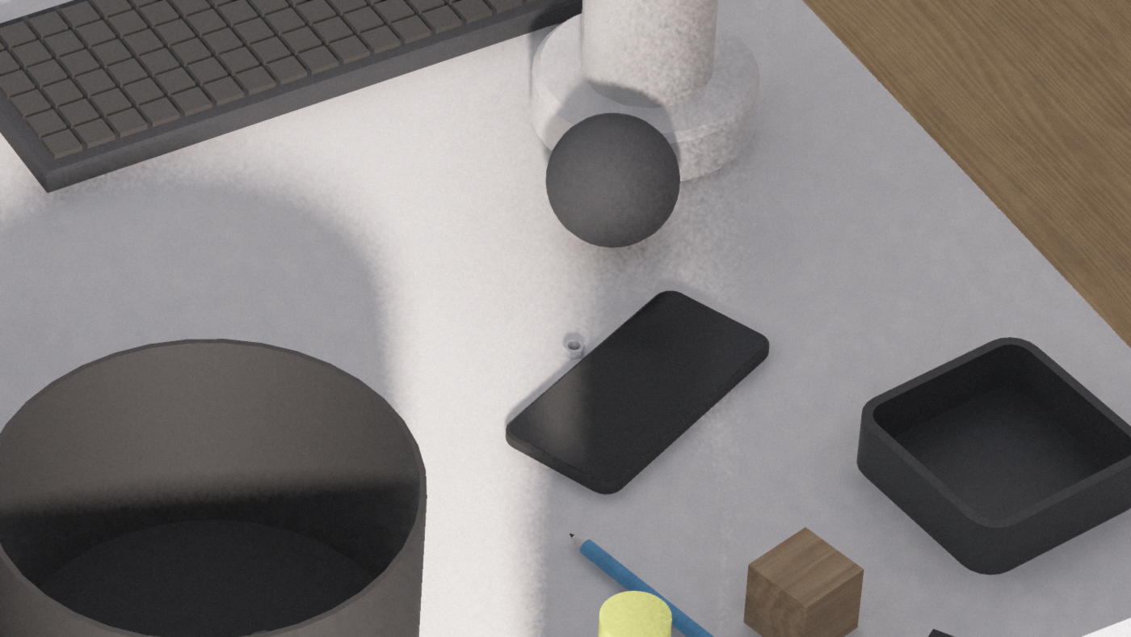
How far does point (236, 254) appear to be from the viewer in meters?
2.347

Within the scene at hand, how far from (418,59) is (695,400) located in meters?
0.303

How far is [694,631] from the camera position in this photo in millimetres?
2142

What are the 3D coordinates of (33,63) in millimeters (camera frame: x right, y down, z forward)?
(-284, -136, 2434)

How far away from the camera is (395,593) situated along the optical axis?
2.026 m

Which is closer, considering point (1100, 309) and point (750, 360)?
point (750, 360)

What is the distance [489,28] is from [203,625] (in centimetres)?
47.0

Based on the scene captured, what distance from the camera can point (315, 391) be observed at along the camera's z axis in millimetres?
2125

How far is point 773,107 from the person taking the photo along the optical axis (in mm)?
2453

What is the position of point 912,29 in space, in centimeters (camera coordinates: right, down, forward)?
(28.7, -23.9, 377.6)

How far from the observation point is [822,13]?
378.8 cm

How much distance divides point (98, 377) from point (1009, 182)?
1.626 m

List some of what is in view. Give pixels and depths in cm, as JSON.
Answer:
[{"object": "ball", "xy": [612, 179], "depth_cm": 231.3}, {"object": "tray", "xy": [998, 455], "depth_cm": 224.8}]

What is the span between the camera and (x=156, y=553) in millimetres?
2173

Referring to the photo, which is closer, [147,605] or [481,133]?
[147,605]

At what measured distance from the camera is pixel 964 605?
2172mm

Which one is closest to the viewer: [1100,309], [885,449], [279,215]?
[885,449]

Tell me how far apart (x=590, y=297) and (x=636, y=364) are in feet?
0.213
